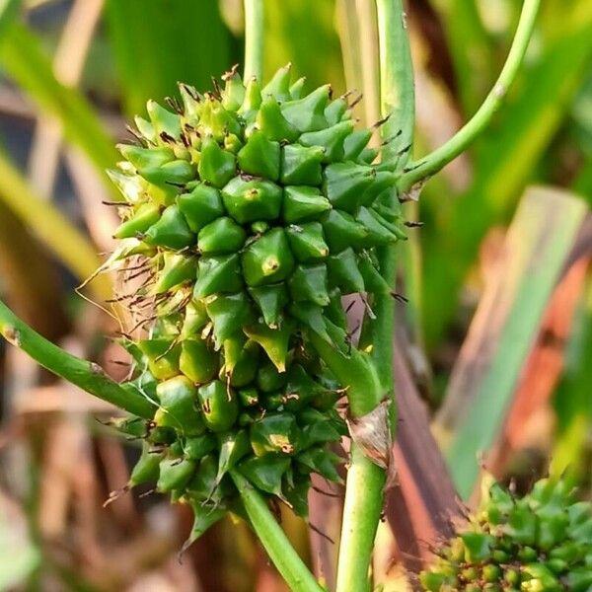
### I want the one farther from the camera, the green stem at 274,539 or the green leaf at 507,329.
The green leaf

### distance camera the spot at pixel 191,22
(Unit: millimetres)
Approx. 256 mm

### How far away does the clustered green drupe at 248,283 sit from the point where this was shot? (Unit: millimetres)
Approx. 141 mm

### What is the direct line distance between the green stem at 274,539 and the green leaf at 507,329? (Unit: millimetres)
Approx. 89 mm

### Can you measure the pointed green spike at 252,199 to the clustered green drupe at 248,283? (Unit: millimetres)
Approx. 7 mm

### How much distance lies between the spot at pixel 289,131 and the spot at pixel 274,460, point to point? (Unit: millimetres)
Approx. 29 mm

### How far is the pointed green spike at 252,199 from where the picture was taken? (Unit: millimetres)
Approx. 139 mm

